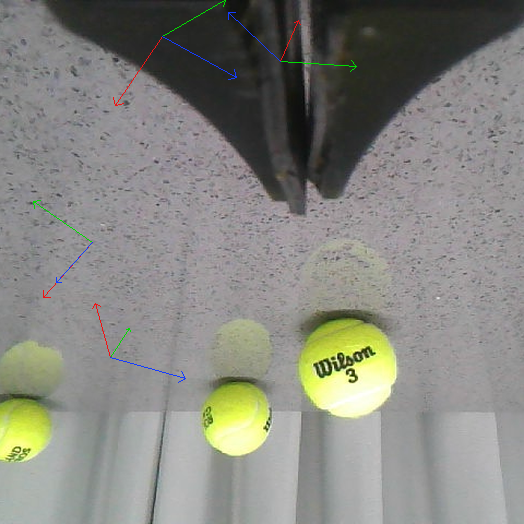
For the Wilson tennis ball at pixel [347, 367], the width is 6.9 cm.
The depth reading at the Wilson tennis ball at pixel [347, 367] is 36.0 cm.
